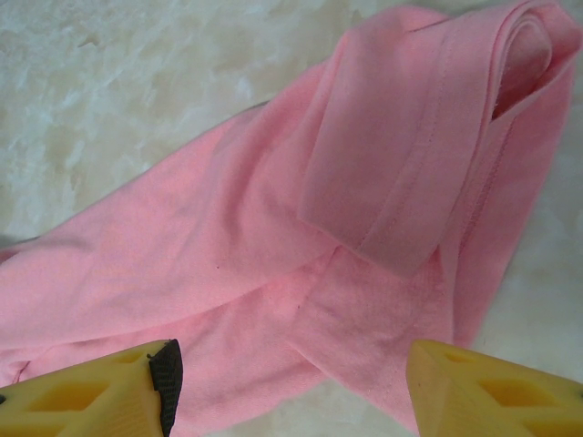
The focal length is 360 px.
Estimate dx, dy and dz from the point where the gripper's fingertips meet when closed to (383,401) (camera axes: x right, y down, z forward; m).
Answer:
(0.034, 0.031, 0.040)

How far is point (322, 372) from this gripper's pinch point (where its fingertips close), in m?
0.073

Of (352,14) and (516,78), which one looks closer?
(516,78)

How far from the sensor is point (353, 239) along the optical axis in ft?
0.457

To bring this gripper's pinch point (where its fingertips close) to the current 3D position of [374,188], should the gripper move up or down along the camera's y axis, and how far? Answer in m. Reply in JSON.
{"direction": "up", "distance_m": 0.049}

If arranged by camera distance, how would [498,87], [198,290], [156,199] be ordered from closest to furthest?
[498,87] → [198,290] → [156,199]

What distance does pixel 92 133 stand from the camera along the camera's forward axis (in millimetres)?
278

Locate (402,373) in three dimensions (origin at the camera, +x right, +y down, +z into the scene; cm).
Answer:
(4.1, 5.6, 13.2)

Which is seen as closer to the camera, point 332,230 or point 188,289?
point 332,230

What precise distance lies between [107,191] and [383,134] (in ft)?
0.669

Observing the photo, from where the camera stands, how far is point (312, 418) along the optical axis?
16.3 centimetres

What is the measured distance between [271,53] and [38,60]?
0.264 m

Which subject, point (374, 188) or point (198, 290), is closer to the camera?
point (374, 188)

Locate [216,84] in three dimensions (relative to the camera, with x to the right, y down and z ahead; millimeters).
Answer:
(-49, -90, 231)

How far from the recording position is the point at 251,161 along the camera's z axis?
0.173 meters

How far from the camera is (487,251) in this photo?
0.464ft

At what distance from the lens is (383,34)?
152mm

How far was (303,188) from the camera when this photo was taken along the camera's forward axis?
14.7 centimetres

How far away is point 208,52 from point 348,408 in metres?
0.229

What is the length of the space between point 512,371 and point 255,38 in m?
0.222

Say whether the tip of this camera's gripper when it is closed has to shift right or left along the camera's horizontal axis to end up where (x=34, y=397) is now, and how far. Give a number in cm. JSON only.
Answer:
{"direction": "left", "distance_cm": 4.7}

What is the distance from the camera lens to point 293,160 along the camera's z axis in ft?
0.525

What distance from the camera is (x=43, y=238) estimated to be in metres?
0.250

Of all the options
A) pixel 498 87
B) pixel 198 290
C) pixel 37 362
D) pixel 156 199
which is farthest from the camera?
pixel 37 362

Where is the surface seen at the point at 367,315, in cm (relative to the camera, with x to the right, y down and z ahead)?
(3.0, 3.7, 14.2)

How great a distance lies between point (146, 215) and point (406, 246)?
15.5cm

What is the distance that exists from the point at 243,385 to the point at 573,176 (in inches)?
6.65
